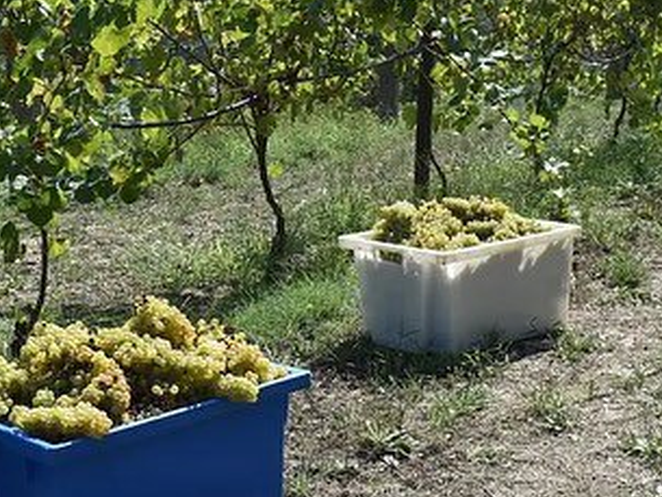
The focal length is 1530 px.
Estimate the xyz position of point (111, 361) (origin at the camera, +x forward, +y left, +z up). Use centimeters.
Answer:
(394, 57, -29)

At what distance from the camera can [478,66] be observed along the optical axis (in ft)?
24.4

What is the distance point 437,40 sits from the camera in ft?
24.3

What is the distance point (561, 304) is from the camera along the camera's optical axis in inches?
241

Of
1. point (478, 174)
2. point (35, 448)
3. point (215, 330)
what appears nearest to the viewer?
point (35, 448)

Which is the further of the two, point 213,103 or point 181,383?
point 213,103

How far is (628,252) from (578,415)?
2456mm

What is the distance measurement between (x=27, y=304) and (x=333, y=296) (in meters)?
1.38

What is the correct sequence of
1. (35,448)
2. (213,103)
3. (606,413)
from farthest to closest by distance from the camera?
(213,103) → (606,413) → (35,448)

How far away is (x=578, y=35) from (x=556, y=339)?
4597 millimetres

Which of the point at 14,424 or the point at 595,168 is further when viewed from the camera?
the point at 595,168

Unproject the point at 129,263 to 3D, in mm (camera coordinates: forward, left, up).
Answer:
(7575, 1004, -76)

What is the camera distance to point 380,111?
16058 mm

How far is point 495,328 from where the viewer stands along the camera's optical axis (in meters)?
5.89

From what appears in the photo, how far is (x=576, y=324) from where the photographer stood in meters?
6.26

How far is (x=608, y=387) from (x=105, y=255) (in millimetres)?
3270

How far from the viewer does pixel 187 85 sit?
7.20 meters

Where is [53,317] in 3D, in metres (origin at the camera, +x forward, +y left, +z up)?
(6.33, 1.15, -0.29)

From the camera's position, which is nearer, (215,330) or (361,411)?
(215,330)

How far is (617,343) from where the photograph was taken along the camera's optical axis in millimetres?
5971

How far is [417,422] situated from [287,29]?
2.83 metres

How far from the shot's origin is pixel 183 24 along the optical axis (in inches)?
278

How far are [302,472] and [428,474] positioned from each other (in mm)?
373
